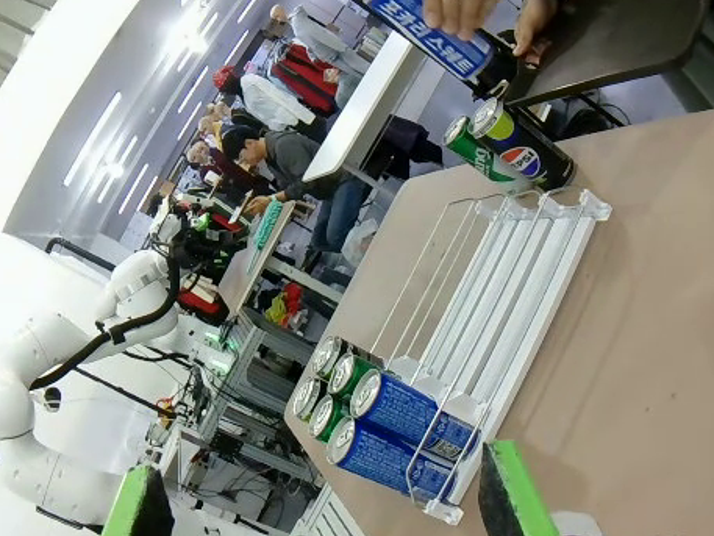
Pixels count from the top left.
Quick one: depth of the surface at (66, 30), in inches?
Roughly 145.7 in.
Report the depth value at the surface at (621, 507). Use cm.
Roughly 38.1 cm.
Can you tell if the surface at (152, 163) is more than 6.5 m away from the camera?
No.
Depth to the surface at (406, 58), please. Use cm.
Roughly 212.7 cm.
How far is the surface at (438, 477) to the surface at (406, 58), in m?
Roughly 1.889 m.
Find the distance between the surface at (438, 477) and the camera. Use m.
Roughly 0.550 m.
